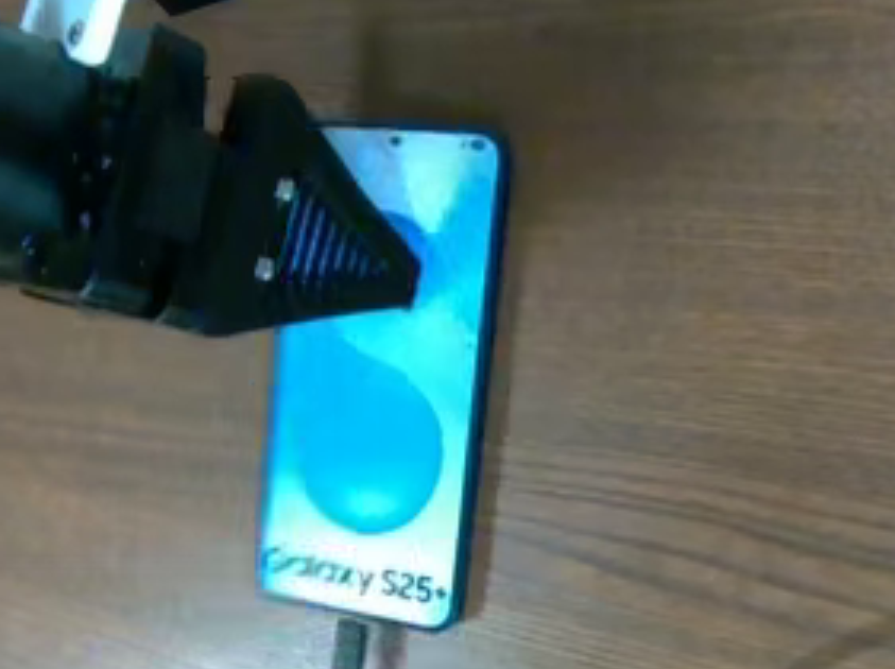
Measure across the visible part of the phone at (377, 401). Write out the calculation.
True size ≈ 16.0 cm
Endpoints: (354, 614), (407, 130)
Size in pixels = √((407 − 354)² + (614 − 130)²) = 487 px
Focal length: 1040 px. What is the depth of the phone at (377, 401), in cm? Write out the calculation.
Depth = focal length × true size ÷ size in pixels = 1040 × 16.0 ÷ 487 = 34.2 cm
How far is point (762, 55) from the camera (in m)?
0.29
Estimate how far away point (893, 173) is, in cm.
27.2
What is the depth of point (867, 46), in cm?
27.4
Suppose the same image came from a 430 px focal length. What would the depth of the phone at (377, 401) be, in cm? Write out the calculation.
Depth = focal length × true size ÷ size in pixels = 430 × 16.0 ÷ 487 = 14.1 cm
